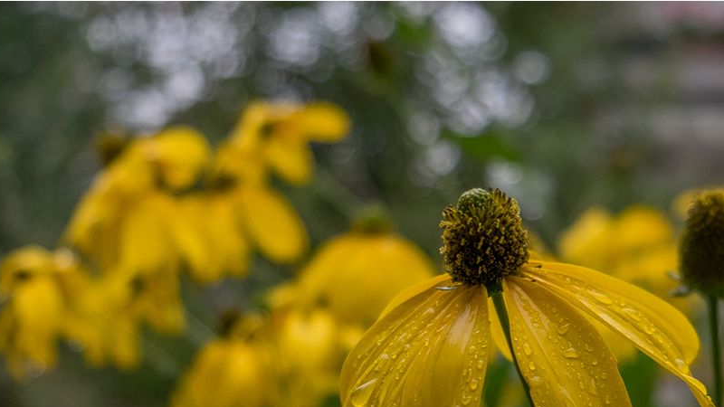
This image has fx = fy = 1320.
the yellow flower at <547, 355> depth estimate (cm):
25.1
